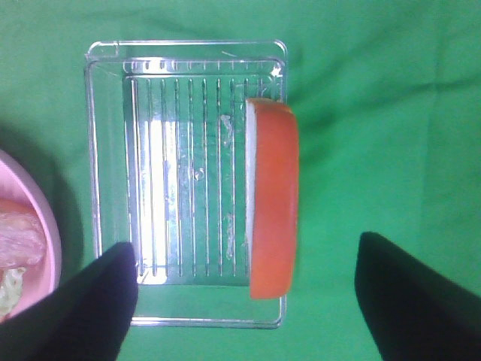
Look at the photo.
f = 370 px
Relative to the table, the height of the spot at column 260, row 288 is 13cm.
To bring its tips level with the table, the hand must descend 18cm.
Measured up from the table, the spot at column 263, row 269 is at 13cm.
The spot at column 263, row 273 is 13cm above the table.
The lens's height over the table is 30cm.
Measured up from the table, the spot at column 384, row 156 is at 0cm.
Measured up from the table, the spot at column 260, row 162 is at 14cm.
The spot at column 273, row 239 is 13cm above the table.
